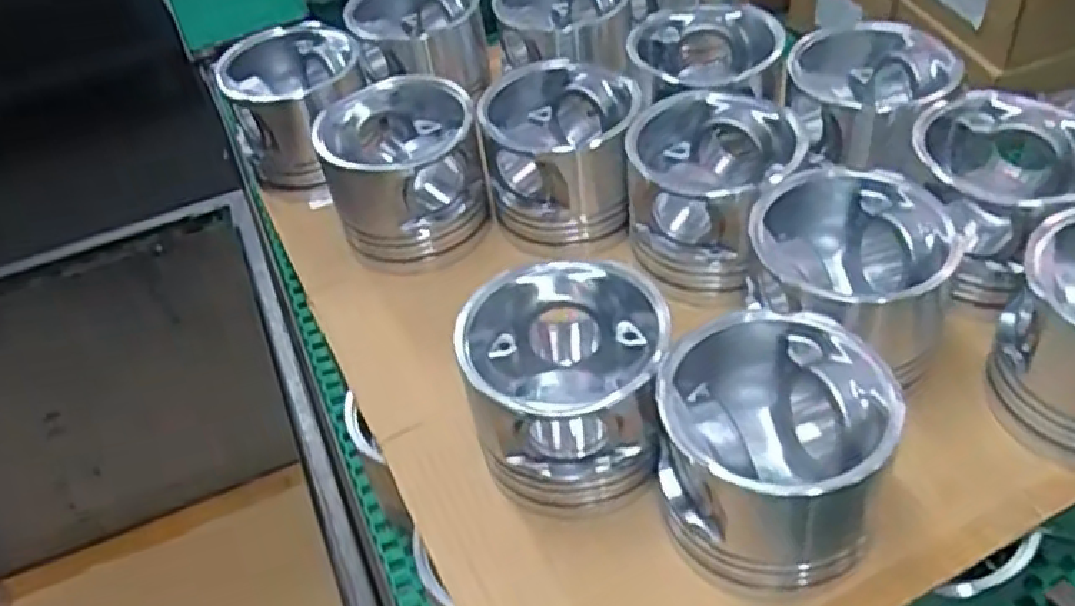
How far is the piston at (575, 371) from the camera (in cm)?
49.6
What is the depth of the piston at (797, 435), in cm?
45.4
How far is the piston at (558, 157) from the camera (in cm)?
66.3
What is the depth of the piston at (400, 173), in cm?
65.4
